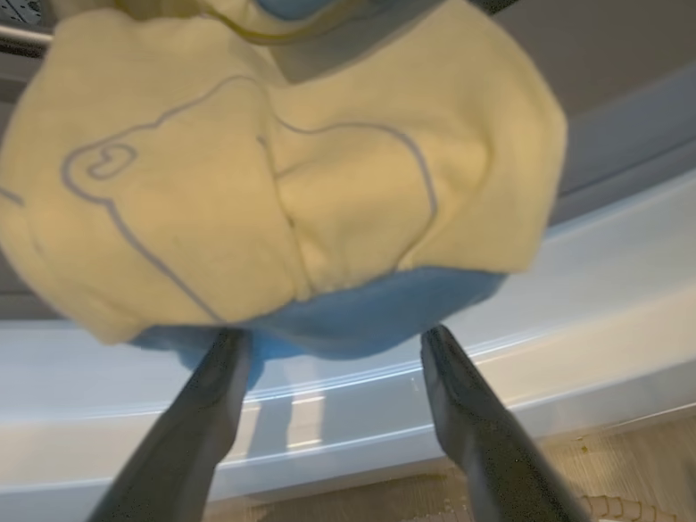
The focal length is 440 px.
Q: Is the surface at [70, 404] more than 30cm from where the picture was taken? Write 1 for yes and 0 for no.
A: 0
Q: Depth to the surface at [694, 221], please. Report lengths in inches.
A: 4.3in
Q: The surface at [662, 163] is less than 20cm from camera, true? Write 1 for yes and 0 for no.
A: 1
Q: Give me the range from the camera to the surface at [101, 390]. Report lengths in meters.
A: 0.132m
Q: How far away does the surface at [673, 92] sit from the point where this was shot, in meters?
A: 0.068m
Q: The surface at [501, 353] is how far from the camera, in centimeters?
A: 13.6cm
